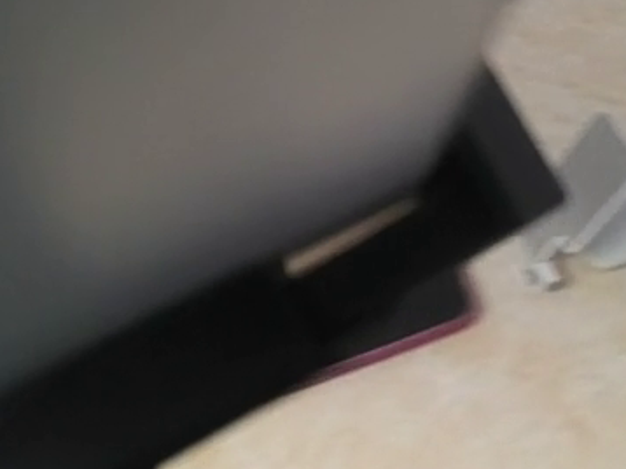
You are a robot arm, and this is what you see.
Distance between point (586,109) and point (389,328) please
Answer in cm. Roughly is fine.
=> around 22 centimetres
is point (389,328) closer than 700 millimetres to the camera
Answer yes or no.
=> yes
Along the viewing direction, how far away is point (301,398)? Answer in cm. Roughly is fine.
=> around 51 centimetres
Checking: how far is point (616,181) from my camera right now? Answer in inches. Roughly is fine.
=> around 18 inches
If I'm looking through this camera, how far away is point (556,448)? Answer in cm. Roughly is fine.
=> around 42 centimetres
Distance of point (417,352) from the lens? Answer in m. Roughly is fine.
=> around 0.50 metres
